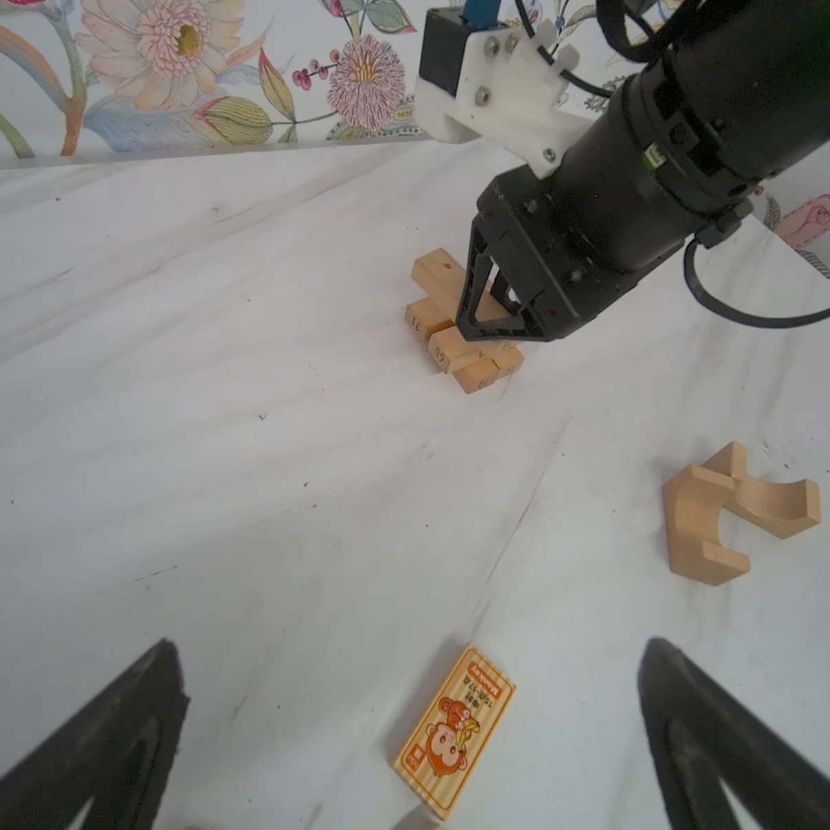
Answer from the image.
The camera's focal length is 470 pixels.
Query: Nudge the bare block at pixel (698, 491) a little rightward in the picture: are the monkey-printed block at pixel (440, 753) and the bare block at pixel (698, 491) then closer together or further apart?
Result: Further apart.
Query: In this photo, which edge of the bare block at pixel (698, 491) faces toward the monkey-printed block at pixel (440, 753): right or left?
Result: Left.
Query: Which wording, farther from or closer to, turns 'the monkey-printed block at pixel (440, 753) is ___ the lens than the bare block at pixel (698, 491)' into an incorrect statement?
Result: Farther from.
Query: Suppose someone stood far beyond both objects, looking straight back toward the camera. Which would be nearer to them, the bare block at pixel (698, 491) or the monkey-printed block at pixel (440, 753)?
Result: The bare block.
